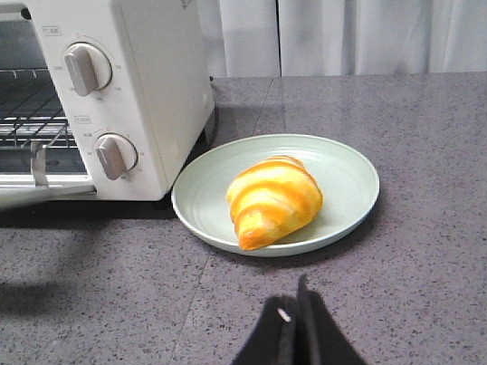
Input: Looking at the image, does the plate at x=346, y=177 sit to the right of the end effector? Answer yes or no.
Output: Yes
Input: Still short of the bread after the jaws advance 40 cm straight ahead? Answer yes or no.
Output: No
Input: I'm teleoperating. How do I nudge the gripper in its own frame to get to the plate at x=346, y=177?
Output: 5.6 cm to the right, 6.0 cm down and 33.8 cm forward
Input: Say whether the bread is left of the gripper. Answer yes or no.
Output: Yes
